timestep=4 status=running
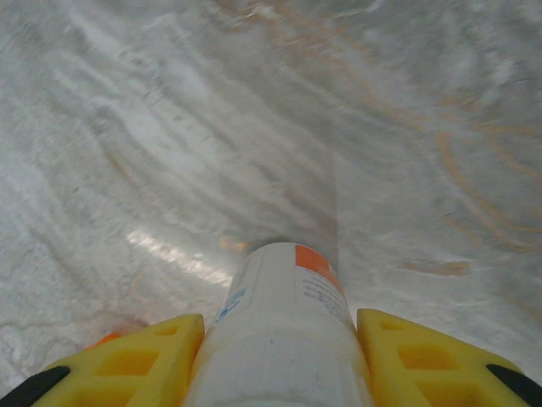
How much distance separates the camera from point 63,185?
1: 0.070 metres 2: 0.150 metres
2
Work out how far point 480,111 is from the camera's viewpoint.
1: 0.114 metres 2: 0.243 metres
1
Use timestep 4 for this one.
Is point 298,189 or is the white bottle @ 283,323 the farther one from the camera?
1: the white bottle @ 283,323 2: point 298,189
2
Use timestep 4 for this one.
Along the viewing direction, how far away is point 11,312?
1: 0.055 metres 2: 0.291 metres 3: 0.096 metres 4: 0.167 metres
4
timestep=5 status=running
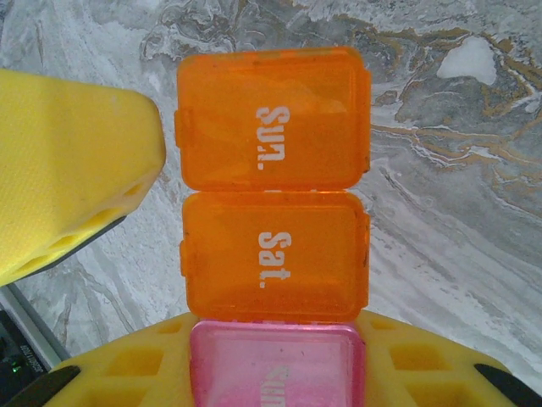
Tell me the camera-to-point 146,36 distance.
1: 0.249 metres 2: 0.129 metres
1
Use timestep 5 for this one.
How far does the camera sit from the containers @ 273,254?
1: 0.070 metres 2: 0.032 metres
1
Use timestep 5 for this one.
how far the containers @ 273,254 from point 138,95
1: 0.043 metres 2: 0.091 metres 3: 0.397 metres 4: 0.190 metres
1
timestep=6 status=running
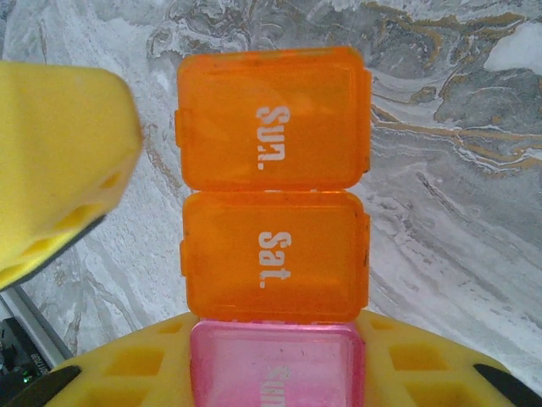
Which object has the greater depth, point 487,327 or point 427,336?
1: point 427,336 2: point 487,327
2
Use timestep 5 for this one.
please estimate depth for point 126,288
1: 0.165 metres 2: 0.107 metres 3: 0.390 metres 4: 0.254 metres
4
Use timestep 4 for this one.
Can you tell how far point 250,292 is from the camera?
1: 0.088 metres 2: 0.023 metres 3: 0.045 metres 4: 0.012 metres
1
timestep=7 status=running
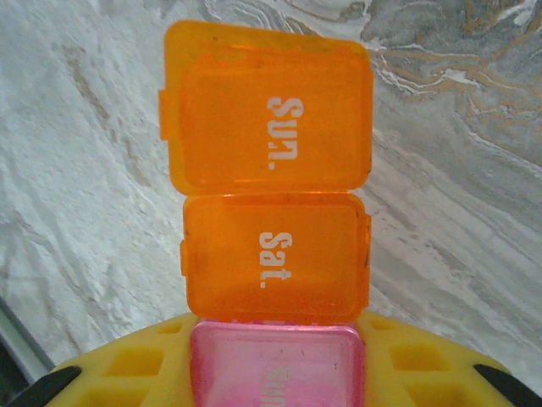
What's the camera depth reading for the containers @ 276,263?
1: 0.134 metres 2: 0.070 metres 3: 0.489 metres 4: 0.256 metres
2
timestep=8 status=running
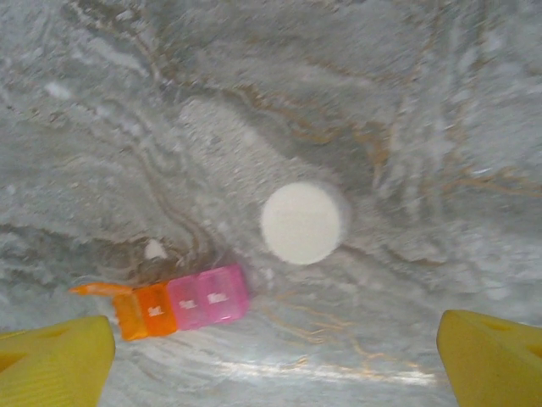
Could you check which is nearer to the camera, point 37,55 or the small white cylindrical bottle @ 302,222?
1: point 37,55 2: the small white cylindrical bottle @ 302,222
2
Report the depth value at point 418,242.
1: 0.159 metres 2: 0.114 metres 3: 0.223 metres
3
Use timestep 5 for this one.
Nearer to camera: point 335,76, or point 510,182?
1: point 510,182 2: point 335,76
2
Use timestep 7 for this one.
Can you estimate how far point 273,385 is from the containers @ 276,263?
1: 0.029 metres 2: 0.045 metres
1
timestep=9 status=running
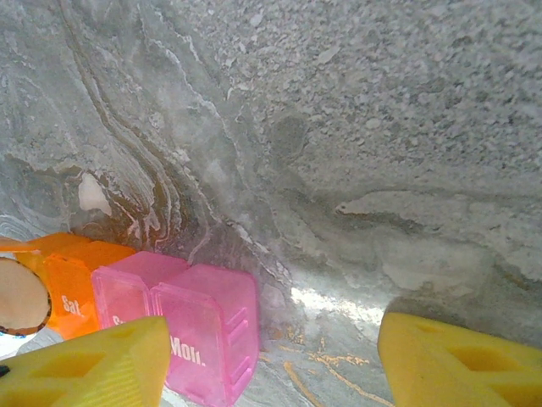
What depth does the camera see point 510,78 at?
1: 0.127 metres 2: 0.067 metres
2
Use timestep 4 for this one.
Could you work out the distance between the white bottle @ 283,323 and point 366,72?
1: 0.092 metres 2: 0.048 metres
1
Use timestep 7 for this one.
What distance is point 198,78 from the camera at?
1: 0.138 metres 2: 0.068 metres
2
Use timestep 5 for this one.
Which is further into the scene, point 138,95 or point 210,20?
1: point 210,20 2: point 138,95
1
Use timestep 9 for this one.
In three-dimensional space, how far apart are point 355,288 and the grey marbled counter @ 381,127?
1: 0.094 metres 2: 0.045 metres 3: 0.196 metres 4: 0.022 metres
2
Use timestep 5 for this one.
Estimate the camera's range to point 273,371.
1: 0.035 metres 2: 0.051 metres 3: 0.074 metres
3
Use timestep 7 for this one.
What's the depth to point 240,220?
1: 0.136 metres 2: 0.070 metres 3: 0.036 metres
2
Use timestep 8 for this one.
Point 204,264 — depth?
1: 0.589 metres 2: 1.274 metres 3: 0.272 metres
3
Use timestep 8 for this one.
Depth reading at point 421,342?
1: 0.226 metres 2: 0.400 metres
1
